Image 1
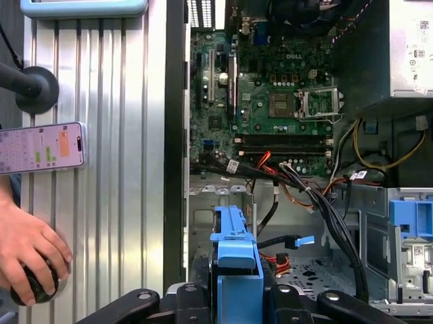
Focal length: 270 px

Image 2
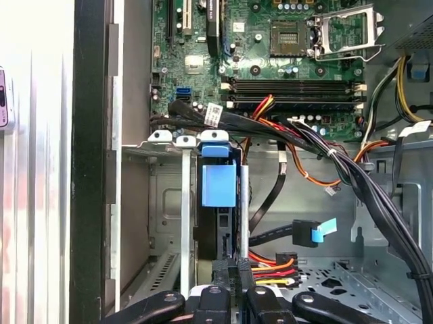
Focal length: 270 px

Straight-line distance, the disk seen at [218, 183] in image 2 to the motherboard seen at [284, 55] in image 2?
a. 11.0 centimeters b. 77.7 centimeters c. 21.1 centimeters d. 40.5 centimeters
c. 21.1 centimeters

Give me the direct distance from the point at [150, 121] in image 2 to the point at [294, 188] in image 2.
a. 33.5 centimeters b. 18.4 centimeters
b. 18.4 centimeters

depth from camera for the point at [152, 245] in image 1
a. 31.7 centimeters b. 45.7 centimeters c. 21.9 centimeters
b. 45.7 centimeters

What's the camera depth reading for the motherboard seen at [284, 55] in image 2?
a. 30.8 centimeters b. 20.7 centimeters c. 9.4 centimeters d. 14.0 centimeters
a. 30.8 centimeters

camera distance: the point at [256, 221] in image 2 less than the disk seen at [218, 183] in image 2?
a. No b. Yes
a. No

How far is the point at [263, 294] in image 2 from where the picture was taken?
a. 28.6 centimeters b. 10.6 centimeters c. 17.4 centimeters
b. 10.6 centimeters

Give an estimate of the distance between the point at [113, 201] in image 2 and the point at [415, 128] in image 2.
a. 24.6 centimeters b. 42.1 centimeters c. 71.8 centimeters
a. 24.6 centimeters

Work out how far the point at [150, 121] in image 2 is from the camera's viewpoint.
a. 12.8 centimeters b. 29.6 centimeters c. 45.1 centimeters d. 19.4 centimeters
b. 29.6 centimeters

